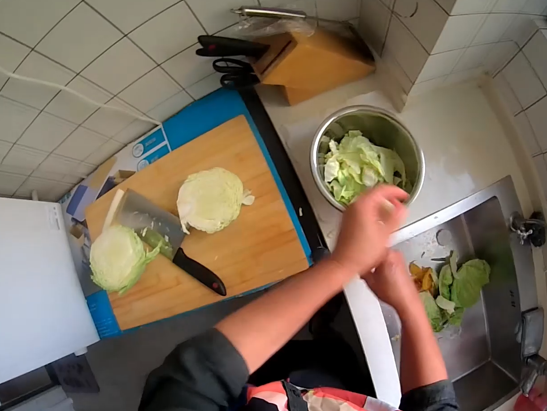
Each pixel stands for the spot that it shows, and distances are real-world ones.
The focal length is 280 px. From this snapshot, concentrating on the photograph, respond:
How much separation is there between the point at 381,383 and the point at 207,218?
19.14 inches

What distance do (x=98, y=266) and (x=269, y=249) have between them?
0.341 meters

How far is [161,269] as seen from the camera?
51.2 centimetres

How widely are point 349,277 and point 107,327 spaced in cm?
57.6

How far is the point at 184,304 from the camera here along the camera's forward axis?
0.494 metres

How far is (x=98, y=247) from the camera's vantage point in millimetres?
469

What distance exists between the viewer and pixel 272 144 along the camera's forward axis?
0.530 metres

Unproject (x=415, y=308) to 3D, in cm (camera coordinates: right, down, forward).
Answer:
(20.6, 13.8, 33.3)

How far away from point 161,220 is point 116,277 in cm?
14.5

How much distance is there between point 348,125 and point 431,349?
42.7 cm

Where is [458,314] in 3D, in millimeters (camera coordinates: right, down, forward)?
(533, 279, 602)

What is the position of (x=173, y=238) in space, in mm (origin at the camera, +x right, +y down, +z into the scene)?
(-193, 62, 507)

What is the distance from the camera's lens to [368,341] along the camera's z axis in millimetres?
480

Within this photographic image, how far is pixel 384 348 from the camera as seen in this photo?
47.1 centimetres

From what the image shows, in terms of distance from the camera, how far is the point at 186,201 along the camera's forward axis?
0.456 metres

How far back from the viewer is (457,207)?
476 millimetres

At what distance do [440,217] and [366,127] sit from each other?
0.231 meters

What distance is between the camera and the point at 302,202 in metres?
0.520
